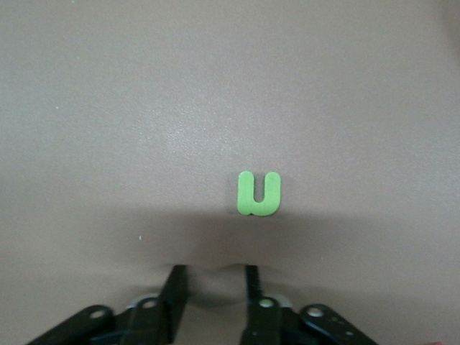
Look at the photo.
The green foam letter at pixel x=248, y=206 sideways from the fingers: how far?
right: 0.02 meters

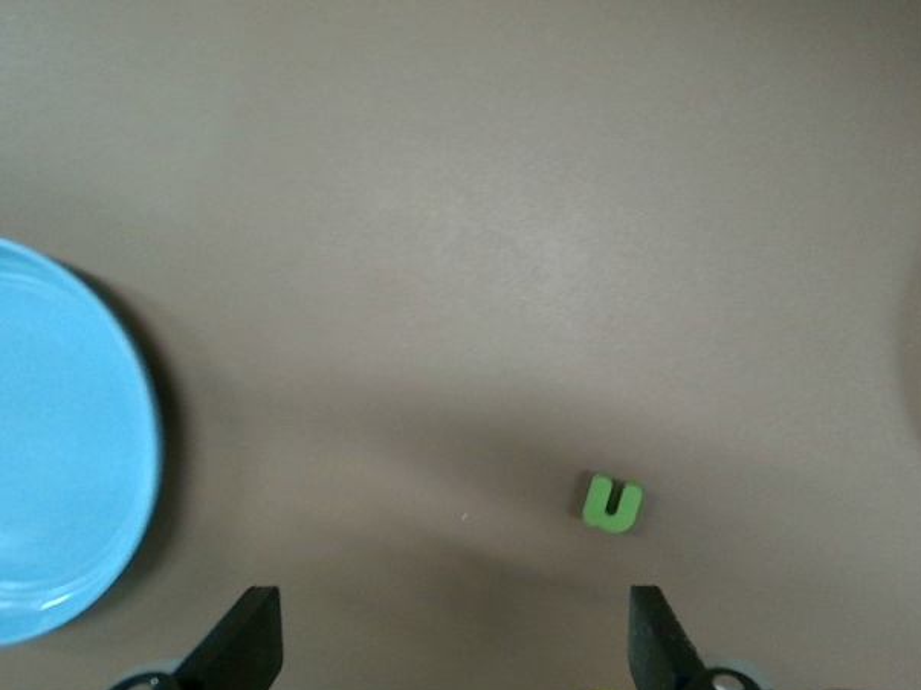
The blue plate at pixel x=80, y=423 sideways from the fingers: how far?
left: 0.20 meters

